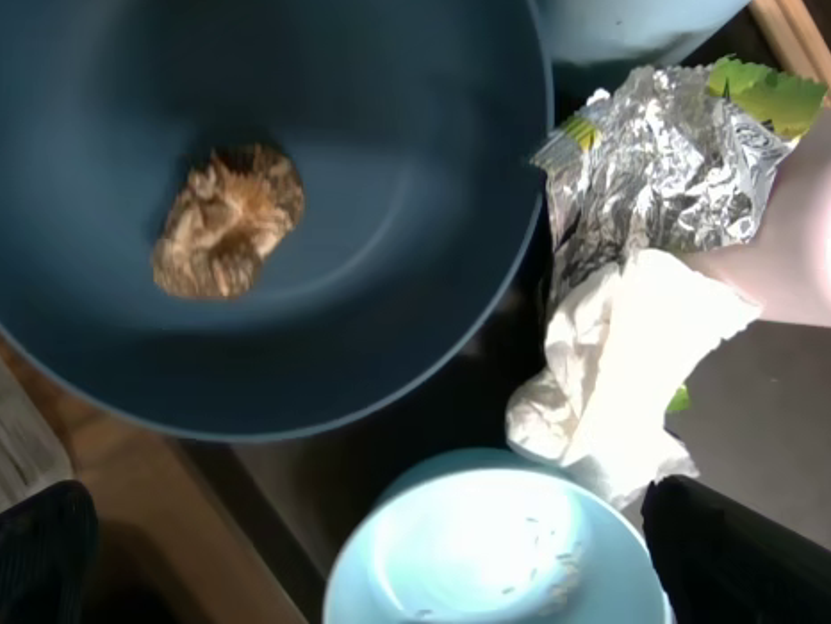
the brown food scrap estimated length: 0.06 metres
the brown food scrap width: 0.04 metres
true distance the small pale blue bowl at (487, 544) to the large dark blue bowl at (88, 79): 0.24 metres
